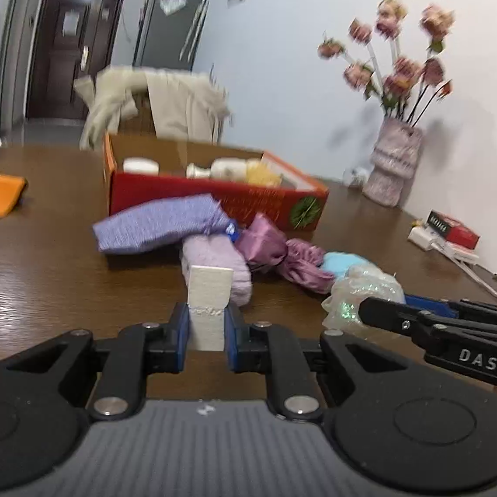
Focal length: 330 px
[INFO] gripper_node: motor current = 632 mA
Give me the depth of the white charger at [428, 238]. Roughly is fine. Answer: 56 centimetres
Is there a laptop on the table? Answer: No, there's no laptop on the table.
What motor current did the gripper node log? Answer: The gripper node logged a motor current of 632 mA.
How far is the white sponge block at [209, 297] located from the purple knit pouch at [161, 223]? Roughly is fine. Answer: 19 centimetres
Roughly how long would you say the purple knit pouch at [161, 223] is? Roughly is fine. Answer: 14 centimetres
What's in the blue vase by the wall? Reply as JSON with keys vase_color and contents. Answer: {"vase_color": "pale pinkish, not blue", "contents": "pink flowers"}
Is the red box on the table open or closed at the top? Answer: It's open at the top.
